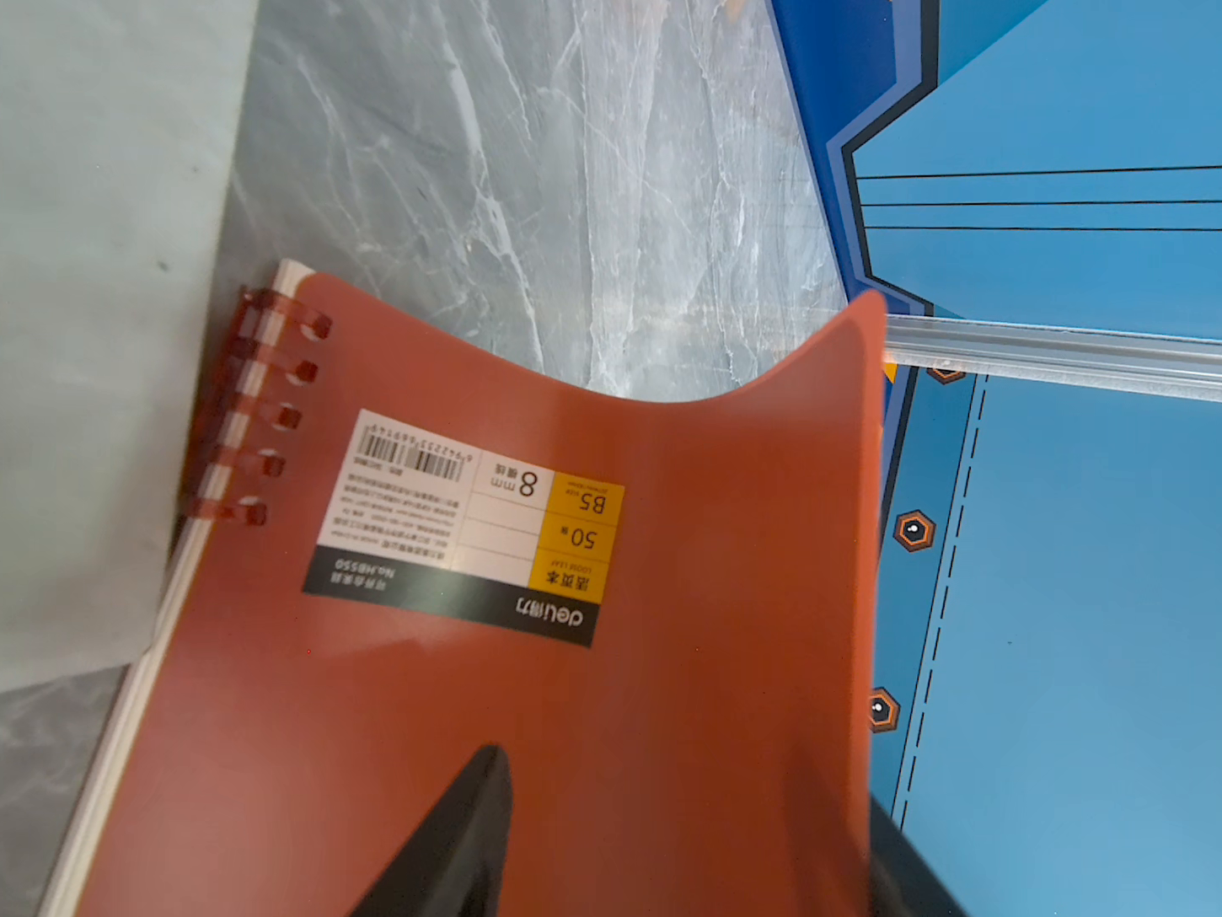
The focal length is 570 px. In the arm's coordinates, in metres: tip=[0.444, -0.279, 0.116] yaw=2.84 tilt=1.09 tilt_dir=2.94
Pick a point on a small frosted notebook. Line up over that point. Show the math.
Small frosted notebook: pixel (522, 598)
Going straight down, the gripper lands at: (362, 632)
Offset right in the image ~ 0.027 m
Offset up in the image ~ -0.001 m
Image right, in the arm's axes = (cos(yaw), sin(yaw)) = (cos(2.84), sin(2.84)) = (-0.955, 0.297)
Image up, in the arm's axes = (-sin(yaw), cos(yaw)) = (-0.297, -0.955)
Move = offset right * image right + offset up * image up = 0.027 * (-0.955, 0.297) + (-0.001) * (-0.297, -0.955) = (-0.025, 0.009) m
Target = tip + move = (0.444, -0.279) + (-0.025, 0.009) = (0.419, -0.270) m
Distance to move = sqrt((-0.025)**2 + 0.009**2) = 0.027 m
Lined up before moving (within 0.02 m)? 0.027 >= 0.02, so no
